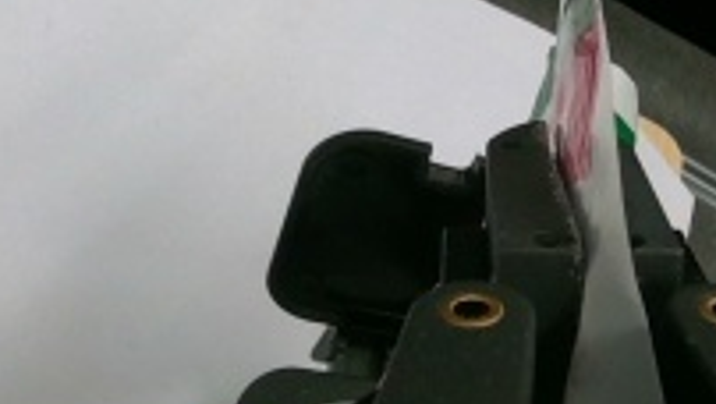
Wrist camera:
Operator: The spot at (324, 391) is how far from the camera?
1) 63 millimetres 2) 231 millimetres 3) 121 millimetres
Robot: 2)
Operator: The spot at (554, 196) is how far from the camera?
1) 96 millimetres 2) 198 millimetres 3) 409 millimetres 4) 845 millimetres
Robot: 1)
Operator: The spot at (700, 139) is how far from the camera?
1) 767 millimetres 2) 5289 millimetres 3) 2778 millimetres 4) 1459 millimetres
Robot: 4)
